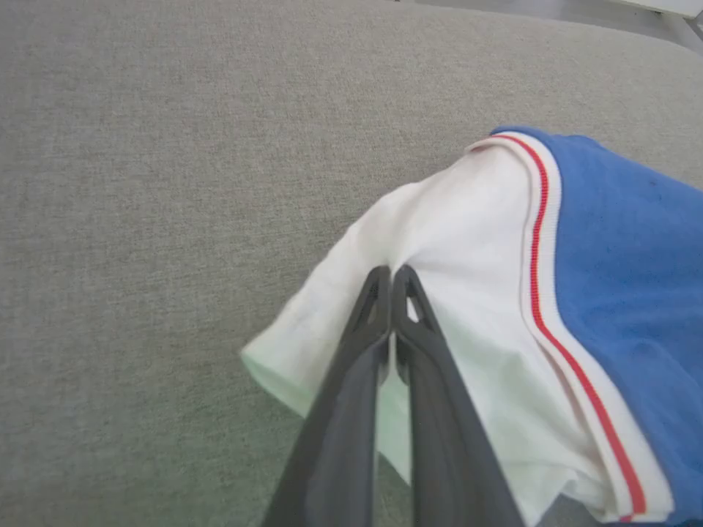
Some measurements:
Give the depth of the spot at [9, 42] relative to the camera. 6 inches.
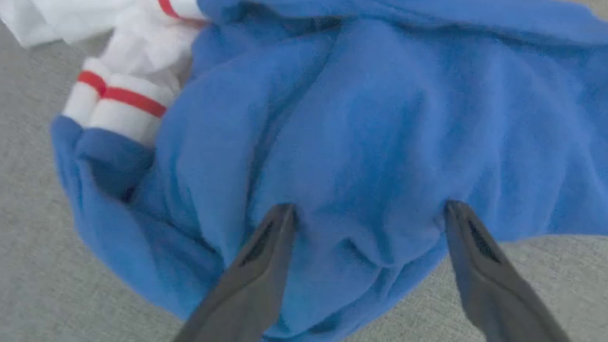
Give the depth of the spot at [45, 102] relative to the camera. 8 inches.
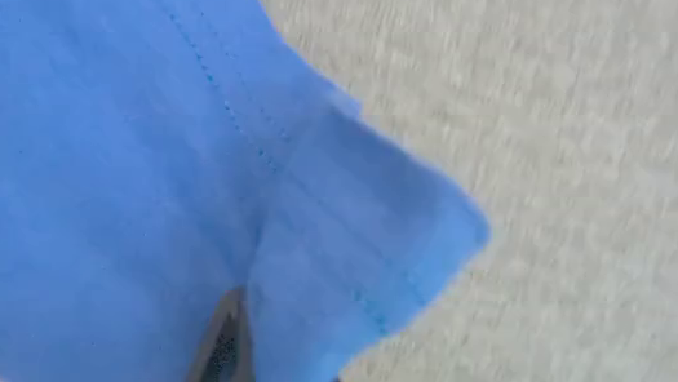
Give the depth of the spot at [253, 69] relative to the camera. 5 inches.
